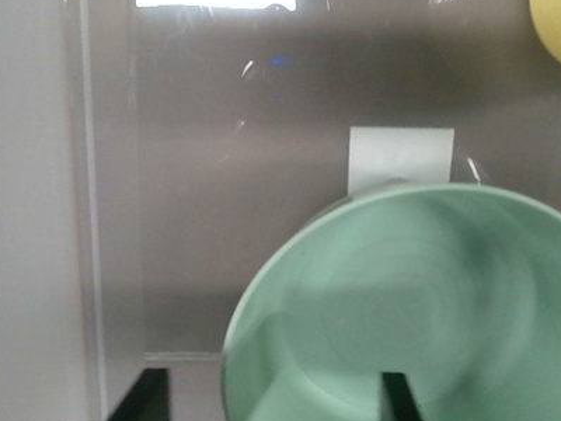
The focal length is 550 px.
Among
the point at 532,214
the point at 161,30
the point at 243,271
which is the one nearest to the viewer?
the point at 532,214

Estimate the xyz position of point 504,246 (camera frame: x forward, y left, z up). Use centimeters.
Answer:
(18.6, -7.8, -1.3)

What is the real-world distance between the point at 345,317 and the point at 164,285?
6.7 cm

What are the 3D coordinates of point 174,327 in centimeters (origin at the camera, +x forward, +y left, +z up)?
(20.4, 3.9, -4.3)

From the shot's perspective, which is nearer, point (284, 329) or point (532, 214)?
point (532, 214)

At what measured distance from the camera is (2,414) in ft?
0.704

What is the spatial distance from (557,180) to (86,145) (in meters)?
0.162

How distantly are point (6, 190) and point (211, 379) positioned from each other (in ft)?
0.329

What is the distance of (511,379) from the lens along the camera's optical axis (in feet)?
0.647

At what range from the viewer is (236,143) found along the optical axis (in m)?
0.183

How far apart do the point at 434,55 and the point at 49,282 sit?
0.507ft

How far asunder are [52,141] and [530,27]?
16.1 centimetres

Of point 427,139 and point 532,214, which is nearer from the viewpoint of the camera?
point 532,214

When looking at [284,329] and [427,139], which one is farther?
[284,329]

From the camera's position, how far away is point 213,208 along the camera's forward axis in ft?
0.624

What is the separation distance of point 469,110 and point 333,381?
112 millimetres

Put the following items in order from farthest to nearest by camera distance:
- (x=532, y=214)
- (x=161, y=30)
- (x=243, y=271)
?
1. (x=243, y=271)
2. (x=161, y=30)
3. (x=532, y=214)

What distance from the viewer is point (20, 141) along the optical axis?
0.184 metres

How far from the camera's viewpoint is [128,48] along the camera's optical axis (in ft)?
0.574

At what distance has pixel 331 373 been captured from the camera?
0.208 metres

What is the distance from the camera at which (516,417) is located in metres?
0.189

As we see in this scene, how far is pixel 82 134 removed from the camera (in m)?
0.183

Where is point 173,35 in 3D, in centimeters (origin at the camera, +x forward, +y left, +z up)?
(17.4, 3.4, 5.5)
